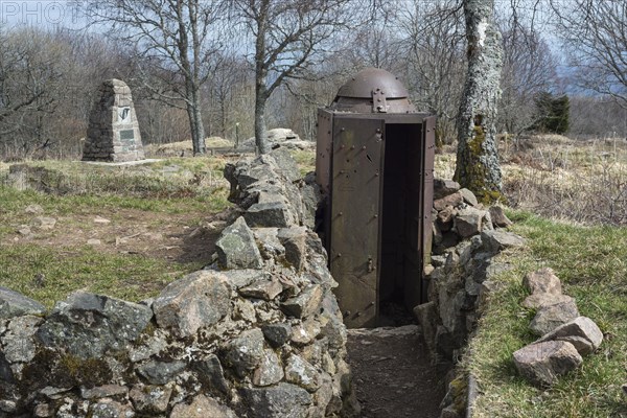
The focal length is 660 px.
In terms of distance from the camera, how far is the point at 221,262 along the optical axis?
4.20 metres

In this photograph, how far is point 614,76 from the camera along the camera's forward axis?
1188 inches

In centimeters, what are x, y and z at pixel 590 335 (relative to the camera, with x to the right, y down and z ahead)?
(159, 73, 379)

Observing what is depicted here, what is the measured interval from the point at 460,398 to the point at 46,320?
2.32m

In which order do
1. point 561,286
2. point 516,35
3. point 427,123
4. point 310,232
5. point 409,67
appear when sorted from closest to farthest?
point 561,286, point 310,232, point 427,123, point 516,35, point 409,67

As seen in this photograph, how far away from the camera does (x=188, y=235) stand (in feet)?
27.9

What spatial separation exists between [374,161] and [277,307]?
3.22 metres

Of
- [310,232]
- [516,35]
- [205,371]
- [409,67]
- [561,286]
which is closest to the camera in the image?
[205,371]

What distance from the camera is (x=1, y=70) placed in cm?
3228

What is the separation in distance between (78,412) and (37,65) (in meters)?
33.2

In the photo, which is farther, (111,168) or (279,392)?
(111,168)

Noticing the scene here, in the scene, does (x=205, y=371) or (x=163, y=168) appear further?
(x=163, y=168)

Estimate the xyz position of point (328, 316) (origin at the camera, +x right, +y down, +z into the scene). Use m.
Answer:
(0.11, 0.78, 4.79)

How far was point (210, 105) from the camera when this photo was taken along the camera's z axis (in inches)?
1698

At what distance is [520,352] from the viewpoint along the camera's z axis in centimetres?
378

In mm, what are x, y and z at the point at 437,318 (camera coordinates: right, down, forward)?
(1166, 1028, 6230)

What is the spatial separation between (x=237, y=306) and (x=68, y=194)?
26.7 ft

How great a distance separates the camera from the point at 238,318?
3.88 m

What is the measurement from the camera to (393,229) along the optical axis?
327 inches

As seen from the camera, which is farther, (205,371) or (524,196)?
(524,196)

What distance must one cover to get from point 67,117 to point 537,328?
1425 inches

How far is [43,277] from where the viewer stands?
6082 millimetres

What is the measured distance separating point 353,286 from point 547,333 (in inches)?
131
